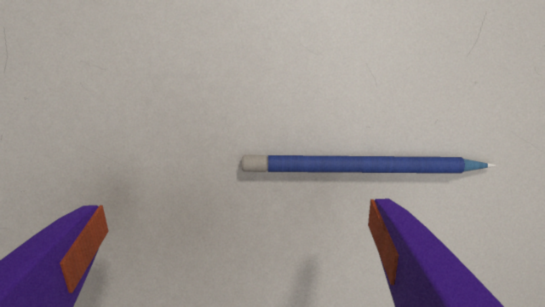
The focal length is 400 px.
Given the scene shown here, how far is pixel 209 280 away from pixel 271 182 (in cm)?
7.3

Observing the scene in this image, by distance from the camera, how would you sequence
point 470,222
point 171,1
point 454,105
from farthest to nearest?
1. point 470,222
2. point 454,105
3. point 171,1

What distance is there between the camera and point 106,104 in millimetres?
190

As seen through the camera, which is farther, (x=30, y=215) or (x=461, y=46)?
(x=30, y=215)

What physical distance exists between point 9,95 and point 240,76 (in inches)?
4.22

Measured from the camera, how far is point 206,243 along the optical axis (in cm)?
22.2

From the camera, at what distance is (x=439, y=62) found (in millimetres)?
187

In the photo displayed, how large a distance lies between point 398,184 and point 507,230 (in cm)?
7.1

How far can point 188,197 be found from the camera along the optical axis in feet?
0.692

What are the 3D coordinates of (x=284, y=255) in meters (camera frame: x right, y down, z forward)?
(0.007, 0.057, 0.227)

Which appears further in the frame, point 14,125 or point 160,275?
point 160,275

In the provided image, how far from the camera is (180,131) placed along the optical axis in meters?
0.196

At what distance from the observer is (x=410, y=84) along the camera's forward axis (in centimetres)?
19.1

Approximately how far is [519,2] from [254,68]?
120 millimetres

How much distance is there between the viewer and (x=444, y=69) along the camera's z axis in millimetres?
188

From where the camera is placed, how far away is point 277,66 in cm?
18.5

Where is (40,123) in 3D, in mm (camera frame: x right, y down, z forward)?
(-110, -14, 193)

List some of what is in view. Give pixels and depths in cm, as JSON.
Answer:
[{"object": "pen", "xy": [359, 164], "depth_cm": 19.7}]
